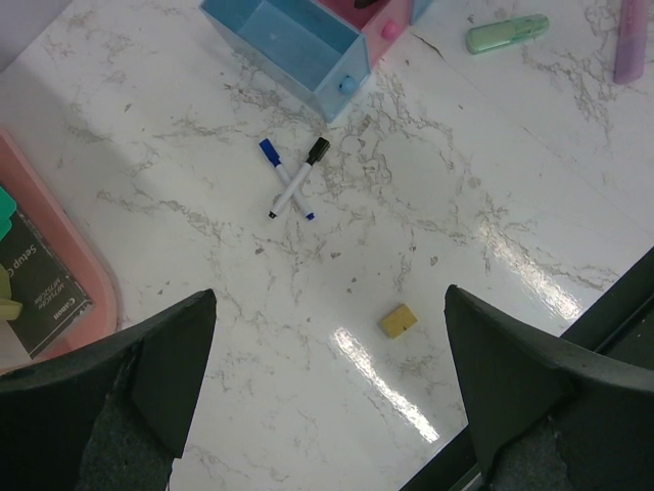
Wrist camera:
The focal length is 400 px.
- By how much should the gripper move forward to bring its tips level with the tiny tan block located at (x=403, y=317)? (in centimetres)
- 12.4 cm.
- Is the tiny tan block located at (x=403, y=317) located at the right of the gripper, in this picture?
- Yes.
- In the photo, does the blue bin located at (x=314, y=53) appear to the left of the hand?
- Yes.
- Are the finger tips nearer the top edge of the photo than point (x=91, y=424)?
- Yes.
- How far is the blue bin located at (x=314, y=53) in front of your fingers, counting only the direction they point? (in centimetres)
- 38.7 cm.
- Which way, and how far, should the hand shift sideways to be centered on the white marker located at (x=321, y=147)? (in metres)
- 0.011 m left.
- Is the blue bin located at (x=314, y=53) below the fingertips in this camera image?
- No.
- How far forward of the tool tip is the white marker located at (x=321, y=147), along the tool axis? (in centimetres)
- 28.2 cm.
